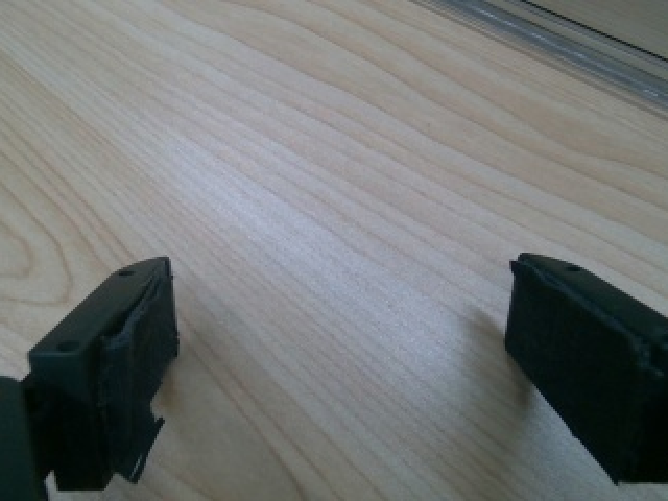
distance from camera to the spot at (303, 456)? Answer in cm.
9.2 centimeters
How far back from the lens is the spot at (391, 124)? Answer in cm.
13.8 centimeters
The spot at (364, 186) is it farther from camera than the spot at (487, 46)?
no
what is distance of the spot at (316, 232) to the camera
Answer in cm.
11.8 centimeters
